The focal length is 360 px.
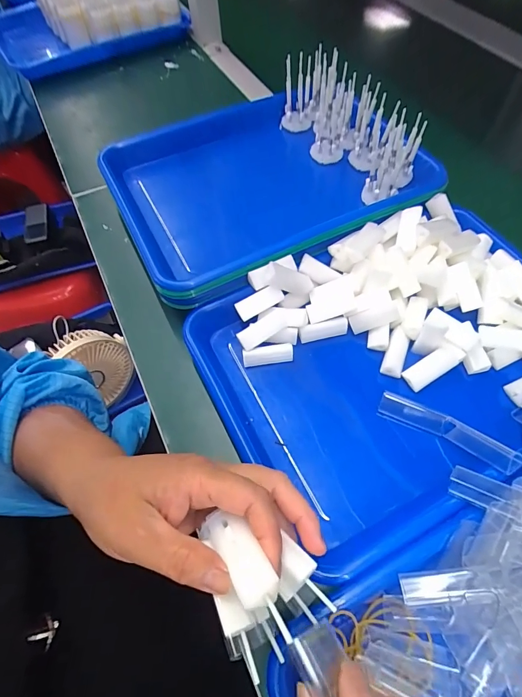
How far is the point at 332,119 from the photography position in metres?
0.448

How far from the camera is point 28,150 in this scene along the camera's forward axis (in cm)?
100.5

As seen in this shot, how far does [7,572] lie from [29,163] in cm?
114.5

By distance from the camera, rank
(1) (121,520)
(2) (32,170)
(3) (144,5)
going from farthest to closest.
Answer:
(2) (32,170), (3) (144,5), (1) (121,520)

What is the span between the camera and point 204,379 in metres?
0.325

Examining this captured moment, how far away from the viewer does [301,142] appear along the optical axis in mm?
467

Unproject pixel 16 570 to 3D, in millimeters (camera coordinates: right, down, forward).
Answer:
(-148, 135, 221)

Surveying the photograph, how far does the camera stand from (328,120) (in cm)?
46.4

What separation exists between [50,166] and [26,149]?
66mm

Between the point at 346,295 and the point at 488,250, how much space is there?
0.158m

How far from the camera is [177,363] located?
0.845 meters

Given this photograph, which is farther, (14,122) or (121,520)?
(14,122)

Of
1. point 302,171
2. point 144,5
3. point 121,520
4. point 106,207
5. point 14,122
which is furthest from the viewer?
point 14,122

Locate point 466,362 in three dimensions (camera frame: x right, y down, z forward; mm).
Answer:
(182, 13, 320)

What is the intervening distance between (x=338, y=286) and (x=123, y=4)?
22.95 inches

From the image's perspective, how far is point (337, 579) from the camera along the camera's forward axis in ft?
0.765

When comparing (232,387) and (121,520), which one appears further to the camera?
(232,387)

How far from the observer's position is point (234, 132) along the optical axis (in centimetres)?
48.9

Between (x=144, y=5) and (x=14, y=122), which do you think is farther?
(x=14, y=122)

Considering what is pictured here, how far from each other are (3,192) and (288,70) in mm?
1338

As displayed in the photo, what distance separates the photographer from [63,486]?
0.218 metres

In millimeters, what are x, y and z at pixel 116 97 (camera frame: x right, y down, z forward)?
(-239, -414, 615)

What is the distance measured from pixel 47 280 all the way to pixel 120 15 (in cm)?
51.4
